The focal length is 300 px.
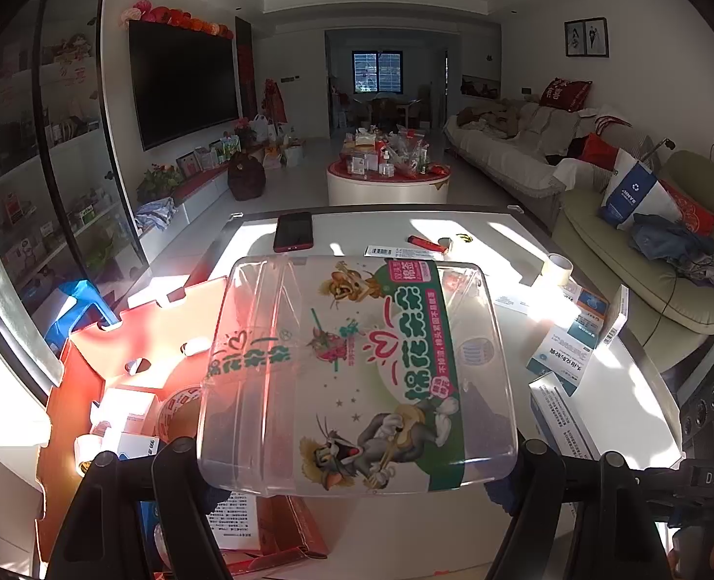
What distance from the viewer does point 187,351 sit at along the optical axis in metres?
0.336

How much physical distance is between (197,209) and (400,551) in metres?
2.419

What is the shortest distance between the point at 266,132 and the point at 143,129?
217.0 cm

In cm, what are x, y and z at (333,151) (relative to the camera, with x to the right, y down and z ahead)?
(-32.4, -194.5, 387.6)

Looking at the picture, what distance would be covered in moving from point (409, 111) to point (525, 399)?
21.337 feet

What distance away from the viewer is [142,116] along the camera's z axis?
1.377 meters

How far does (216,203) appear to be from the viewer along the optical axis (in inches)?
92.82

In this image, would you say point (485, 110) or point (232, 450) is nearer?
point (232, 450)

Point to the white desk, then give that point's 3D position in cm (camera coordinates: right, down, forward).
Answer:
[392,553], at (2.8, 20.8, 16.7)

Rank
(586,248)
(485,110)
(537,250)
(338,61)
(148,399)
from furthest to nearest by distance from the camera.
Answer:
(338,61)
(485,110)
(586,248)
(537,250)
(148,399)

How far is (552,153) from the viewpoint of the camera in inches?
78.05

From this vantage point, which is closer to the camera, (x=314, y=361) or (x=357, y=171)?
(x=314, y=361)

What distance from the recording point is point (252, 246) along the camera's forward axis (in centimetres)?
56.4

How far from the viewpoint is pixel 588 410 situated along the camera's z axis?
0.811 ft

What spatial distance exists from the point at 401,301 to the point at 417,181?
1587mm

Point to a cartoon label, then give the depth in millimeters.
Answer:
[358, 373], 75 millimeters

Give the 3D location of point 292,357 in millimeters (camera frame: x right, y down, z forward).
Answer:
(-18, 18, 79)

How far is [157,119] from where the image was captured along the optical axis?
1.552m

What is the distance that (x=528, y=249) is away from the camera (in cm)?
53.0
